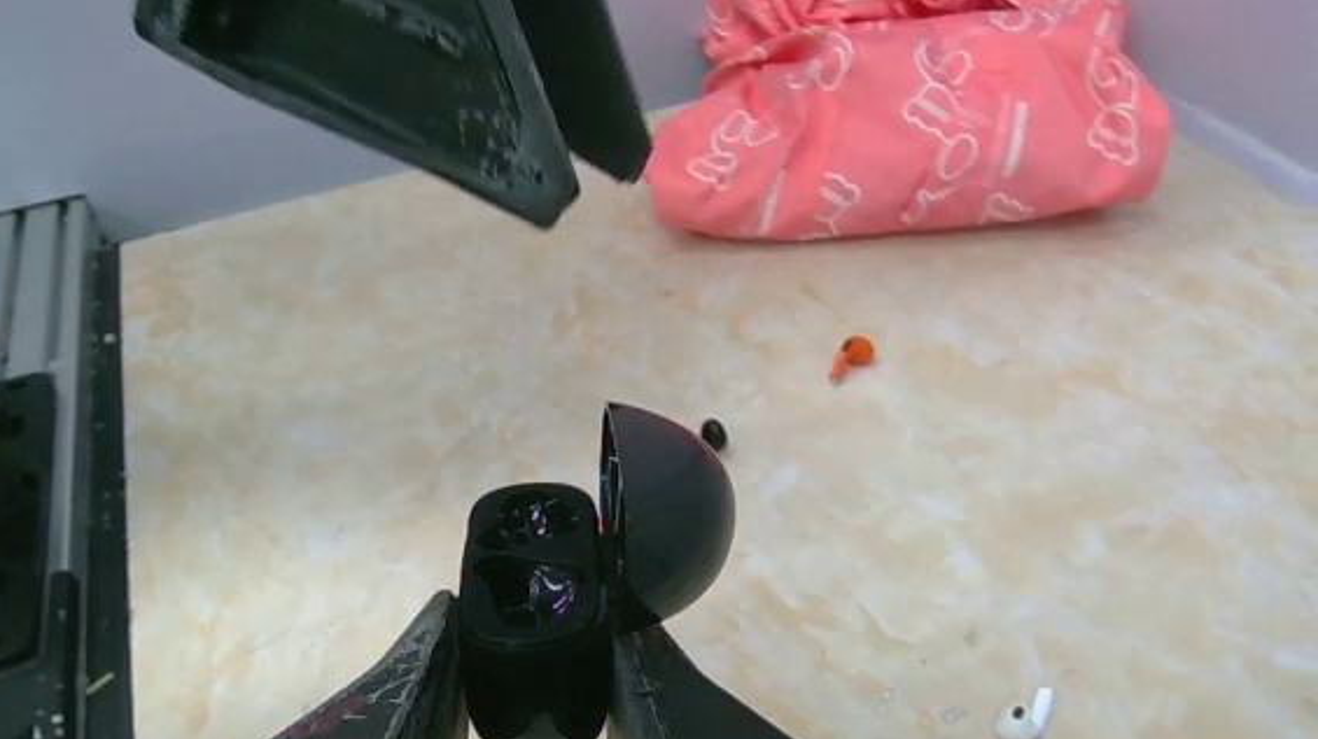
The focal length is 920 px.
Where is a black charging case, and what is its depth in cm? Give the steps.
Location: (535, 602)
Edges: (469, 710), (679, 427)
Size in pixels = √((679 - 469)² + (710 - 427)²) = 352 px
Real size ≈ 5.1 cm
Distance from the camera = focal length · real size / size in pixels = 920 · 5.1 / 352 = 13.3 cm
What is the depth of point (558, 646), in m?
0.118
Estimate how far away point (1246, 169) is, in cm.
58.2
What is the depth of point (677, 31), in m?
0.719
